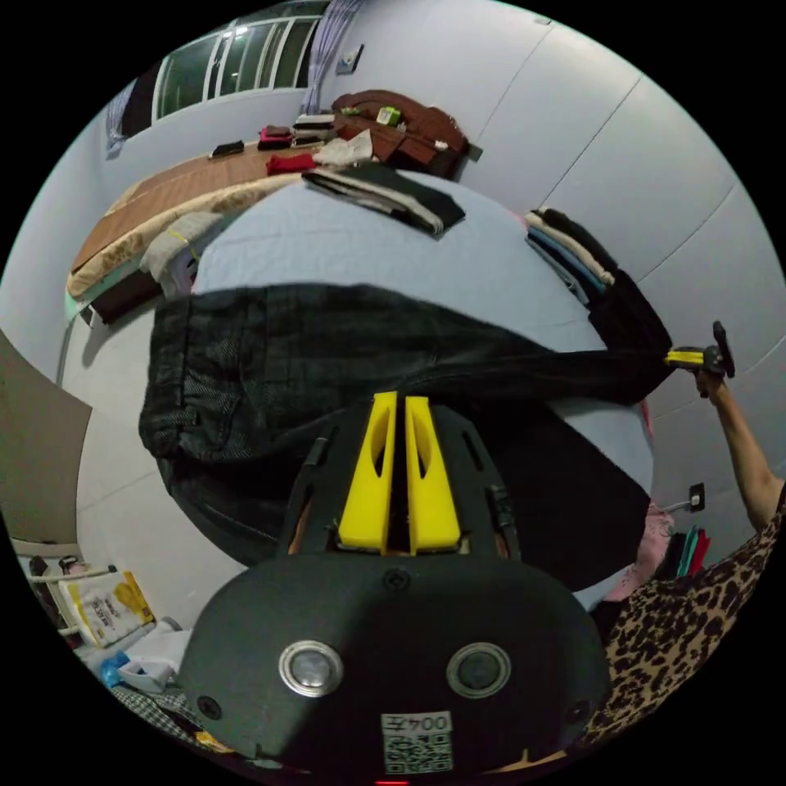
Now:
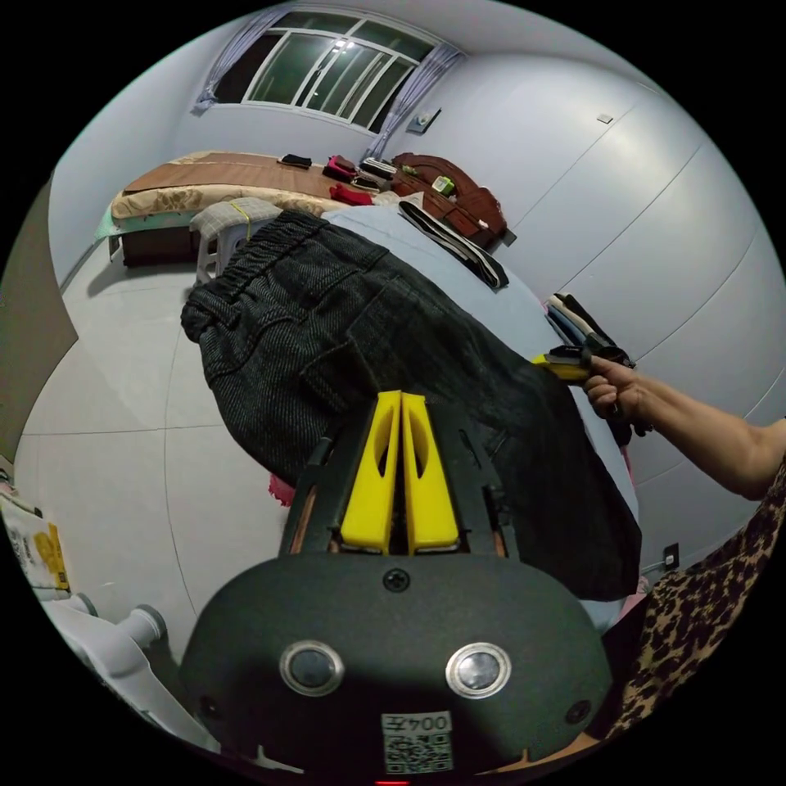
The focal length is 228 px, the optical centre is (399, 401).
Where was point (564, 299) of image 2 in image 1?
[543, 216]
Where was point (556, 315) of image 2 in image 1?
[538, 237]
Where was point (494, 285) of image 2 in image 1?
[432, 231]
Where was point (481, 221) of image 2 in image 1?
[437, 142]
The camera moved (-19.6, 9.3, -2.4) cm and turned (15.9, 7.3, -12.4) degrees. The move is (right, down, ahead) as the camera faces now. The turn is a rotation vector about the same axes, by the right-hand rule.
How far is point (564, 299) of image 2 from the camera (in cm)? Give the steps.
In image 1: (543, 216)
Lens distortion: too large to triangulate
Estimated depth: about 84.5 cm
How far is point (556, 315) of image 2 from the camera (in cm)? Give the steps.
In image 1: (538, 237)
Lens distortion: too large to triangulate
Estimated depth: about 88.0 cm
